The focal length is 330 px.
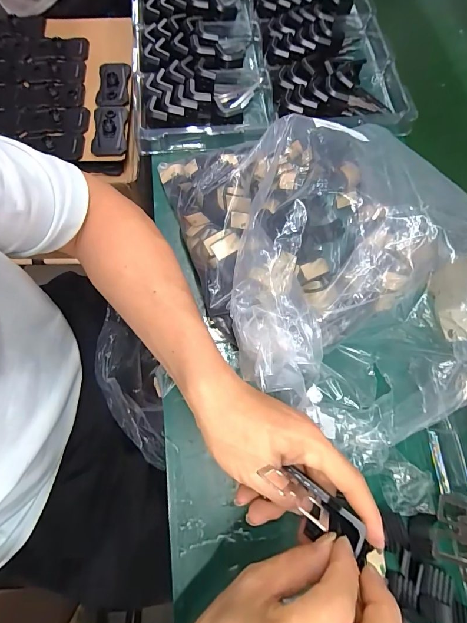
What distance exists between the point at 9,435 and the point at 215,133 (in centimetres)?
40.2

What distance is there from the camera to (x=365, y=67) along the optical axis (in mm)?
429

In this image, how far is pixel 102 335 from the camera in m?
0.473

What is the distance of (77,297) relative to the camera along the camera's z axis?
0.516 m

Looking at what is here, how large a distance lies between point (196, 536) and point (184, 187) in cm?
33.4

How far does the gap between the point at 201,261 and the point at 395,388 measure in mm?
227

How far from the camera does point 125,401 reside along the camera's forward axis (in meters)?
0.497

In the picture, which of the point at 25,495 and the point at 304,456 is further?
the point at 25,495

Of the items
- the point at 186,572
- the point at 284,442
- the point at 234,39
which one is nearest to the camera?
the point at 284,442

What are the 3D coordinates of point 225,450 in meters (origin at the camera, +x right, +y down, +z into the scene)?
(-0.007, 0.094, 0.263)

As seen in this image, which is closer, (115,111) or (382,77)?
(382,77)

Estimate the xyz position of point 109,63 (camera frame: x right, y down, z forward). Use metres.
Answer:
(-0.243, -0.491, 0.571)

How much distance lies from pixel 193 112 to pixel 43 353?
33.9 centimetres

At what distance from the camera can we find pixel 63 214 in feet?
0.932

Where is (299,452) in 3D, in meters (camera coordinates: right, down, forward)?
(0.047, 0.097, 0.268)

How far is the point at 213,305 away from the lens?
0.322 metres

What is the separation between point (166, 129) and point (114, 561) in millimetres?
538

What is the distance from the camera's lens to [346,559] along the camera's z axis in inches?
9.47

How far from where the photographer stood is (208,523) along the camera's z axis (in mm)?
332

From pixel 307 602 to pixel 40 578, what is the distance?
1.368ft

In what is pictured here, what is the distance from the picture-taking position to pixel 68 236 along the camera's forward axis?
29.8 cm

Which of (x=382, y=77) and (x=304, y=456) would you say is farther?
(x=382, y=77)

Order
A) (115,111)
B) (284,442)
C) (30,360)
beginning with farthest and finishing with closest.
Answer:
1. (115,111)
2. (30,360)
3. (284,442)
